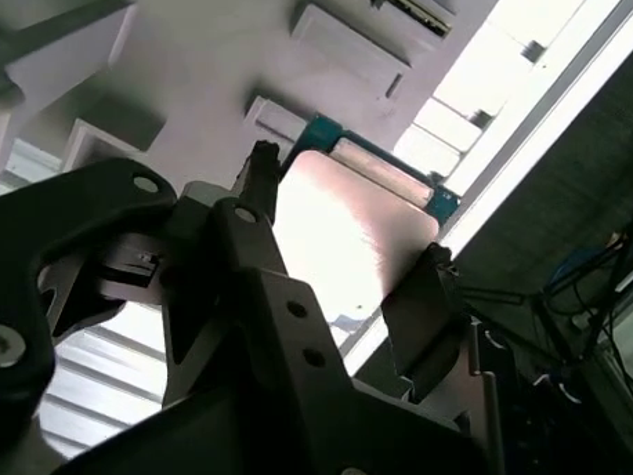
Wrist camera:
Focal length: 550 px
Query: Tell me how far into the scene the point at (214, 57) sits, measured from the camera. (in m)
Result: 0.266 meters.
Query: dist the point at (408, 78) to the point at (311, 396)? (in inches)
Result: 8.9 inches.
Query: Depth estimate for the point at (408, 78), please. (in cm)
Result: 26.9 centimeters.
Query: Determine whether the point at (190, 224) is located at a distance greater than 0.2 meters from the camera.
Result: No.
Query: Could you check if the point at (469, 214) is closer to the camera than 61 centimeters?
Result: Yes.
